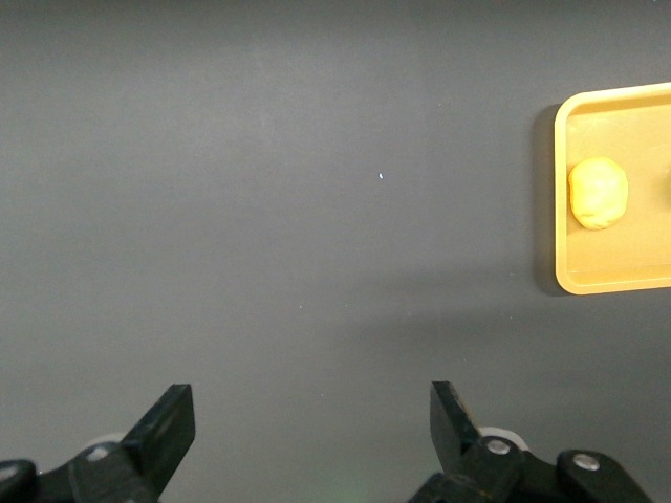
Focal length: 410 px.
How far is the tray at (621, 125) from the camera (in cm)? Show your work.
Physical span ≈ 26.1 cm
Opposite edges: (612, 89), (612, 290)
Span in pixels = 290 - 89 = 201 px
Distance from the camera = focal length · physical span / span in pixels = 410 · 26.1 / 201 = 53.2 cm
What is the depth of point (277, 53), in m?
0.534
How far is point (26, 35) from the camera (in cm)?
54.1
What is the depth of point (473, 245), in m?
0.572
